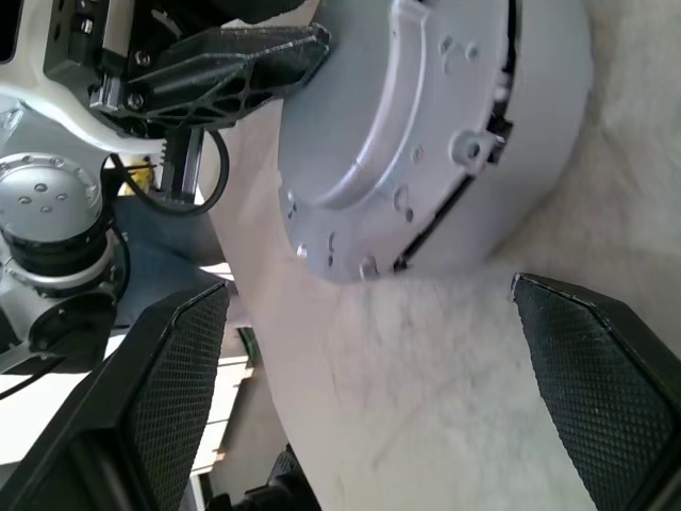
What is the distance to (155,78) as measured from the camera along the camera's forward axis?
111 millimetres

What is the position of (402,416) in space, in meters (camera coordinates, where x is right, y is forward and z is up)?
(0.025, 0.154, -0.060)

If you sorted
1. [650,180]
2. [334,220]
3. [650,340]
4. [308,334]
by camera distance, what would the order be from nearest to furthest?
[650,340], [650,180], [334,220], [308,334]

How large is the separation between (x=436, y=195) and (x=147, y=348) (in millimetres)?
60

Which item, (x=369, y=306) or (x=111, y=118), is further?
(x=369, y=306)

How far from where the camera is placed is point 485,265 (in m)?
0.122

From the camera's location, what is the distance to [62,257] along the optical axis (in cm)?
24.8

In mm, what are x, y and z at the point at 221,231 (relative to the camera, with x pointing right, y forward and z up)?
(-82, 303, 17)

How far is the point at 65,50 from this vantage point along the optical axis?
10.8cm

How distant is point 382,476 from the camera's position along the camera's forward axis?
16.4 centimetres

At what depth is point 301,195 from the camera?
0.117m

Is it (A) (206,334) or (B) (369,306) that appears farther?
(B) (369,306)

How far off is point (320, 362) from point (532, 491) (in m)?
0.109

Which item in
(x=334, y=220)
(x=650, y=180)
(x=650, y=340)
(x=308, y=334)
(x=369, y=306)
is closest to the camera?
(x=650, y=340)

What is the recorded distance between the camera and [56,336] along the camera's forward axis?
0.927 feet

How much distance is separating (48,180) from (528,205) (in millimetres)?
217

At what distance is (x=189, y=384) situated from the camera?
2.96 inches

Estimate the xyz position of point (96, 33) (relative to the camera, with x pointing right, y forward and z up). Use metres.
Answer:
(-0.063, 0.109, 0.058)

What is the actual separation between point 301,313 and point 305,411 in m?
0.050

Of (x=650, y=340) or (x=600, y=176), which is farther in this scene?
(x=600, y=176)

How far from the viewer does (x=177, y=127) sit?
5.21 inches

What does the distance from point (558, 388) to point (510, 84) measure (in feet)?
0.194
